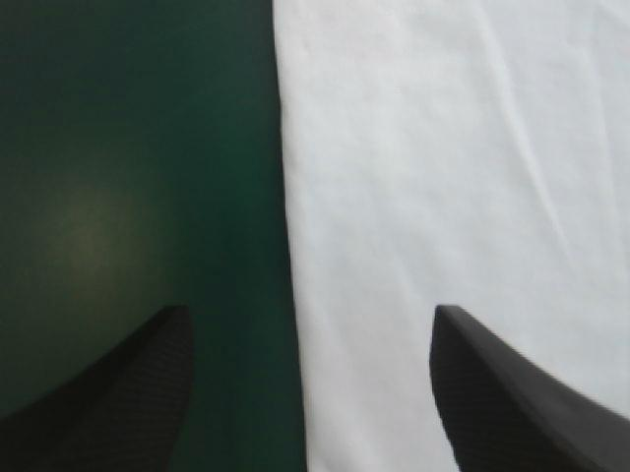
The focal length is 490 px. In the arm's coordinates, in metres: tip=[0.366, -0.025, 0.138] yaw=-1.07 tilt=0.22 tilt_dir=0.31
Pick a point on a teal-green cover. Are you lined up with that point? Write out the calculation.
Teal-green cover: pixel (119, 147)
Going straight down, the gripper lands at: (308, 278)
Offset right in the image ≈ -0.064 m
Offset up in the image ≈ 0.048 m
Image right, in the arm's axes = (cos(yaw), sin(yaw)) = (cos(-1.07), sin(-1.07)) = (0.480, -0.877)
Image up, in the arm's axes = (-sin(yaw), cos(yaw)) = (0.877, 0.480)
Move = offset right × image right + offset up × image up = -0.064 × (0.480, -0.877) + 0.048 × (0.877, 0.480) = (0.011, 0.079) m
Target = tip + move = (0.366, -0.025) + (0.011, 0.079) = (0.377, 0.054) m
Distance to move = √(0.011² + 0.079²) = 0.080 m
Lined up (within 0.02 m)? 0.080 ≥ 0.02, so no
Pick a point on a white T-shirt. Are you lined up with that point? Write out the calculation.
White T-shirt: pixel (453, 177)
Going straight down, the gripper lands at: (308, 278)
Offset right in the image ≈ 0.053 m
Offset up in the image ≈ 0.035 m
Image right, in the arm's axes = (cos(yaw), sin(yaw)) = (cos(-1.07), sin(-1.07)) = (0.480, -0.877)
Image up, in the arm's axes = (-sin(yaw), cos(yaw)) = (0.877, 0.480)
Move = offset right × image right + offset up × image up = 0.053 × (0.480, -0.877) + 0.035 × (0.877, 0.480) = (0.056, -0.030) m
Target = tip + move = (0.366, -0.025) + (0.056, -0.030) = (0.422, -0.055) m
Distance to move = √(0.056² + (-0.030)²) = 0.064 m
Lined up (within 0.02 m)? 0.064 ≥ 0.02, so no
